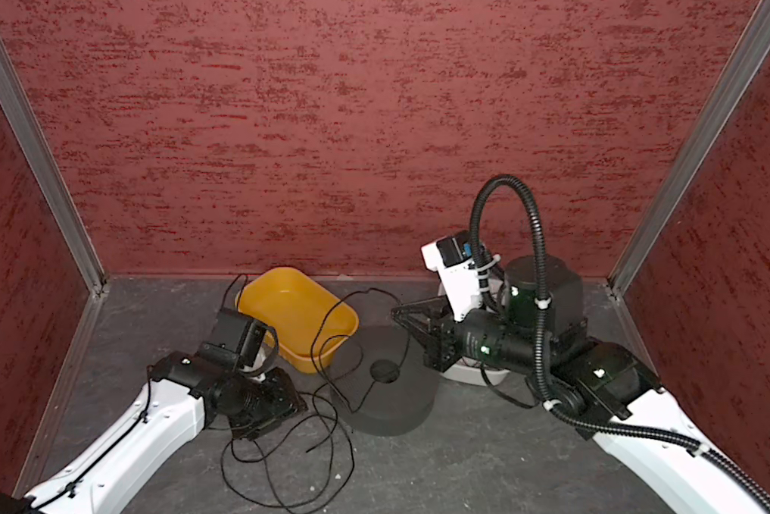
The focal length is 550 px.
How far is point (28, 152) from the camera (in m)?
1.002
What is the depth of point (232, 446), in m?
0.975
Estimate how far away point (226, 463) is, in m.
0.957
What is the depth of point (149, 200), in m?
1.120
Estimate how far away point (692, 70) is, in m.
0.907
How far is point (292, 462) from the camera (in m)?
0.966
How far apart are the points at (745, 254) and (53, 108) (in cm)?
119.9
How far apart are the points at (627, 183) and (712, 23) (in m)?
0.294
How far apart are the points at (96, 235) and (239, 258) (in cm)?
30.8
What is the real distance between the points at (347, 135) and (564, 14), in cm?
38.2
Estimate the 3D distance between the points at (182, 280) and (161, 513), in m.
0.536
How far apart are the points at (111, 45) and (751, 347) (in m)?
1.135
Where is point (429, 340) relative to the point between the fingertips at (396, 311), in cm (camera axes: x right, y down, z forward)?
3.4, 3.5, -4.5
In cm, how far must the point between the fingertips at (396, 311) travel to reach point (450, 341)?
10.3
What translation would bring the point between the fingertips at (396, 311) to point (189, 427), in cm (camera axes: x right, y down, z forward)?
-22.9, 12.5, -11.9
